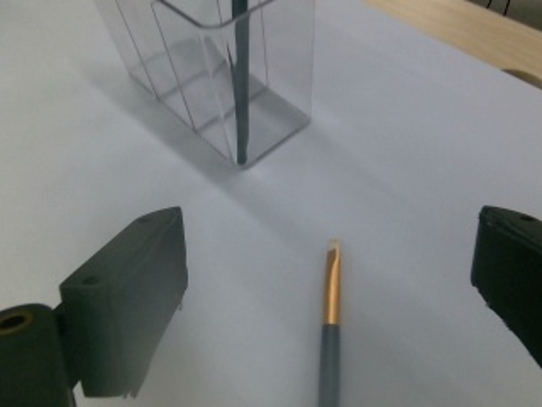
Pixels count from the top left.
[request] What is the distance between point [65, 336] and point [534, 373], measured point to point?
[a] 0.28 metres [b] 0.48 metres [c] 0.16 metres [d] 0.10 metres
[reply] [c] 0.16 metres
[request] From where the camera sits, does point [534, 373] lie nearer than point [99, 390]?
[a] Yes [b] No
[reply] [b] No
[request] Which of point [134, 382] or point [380, 346] is the shorter distance from the camera?
[a] point [134, 382] [b] point [380, 346]
[reply] [a] point [134, 382]
[request] Measure how far point [522, 39] and point [380, 346] are from each other.
[a] 0.12 metres [b] 0.29 metres [c] 0.18 metres
[reply] [b] 0.29 metres
[request] Who's closer to the camera, point [65, 336] or point [324, 267]?
[a] point [324, 267] [b] point [65, 336]
[reply] [b] point [65, 336]
[request] Could you estimate how far point [522, 39] is from the camera?
[a] 0.19 metres [b] 0.12 metres [c] 0.08 metres [d] 0.29 metres
[reply] [d] 0.29 metres
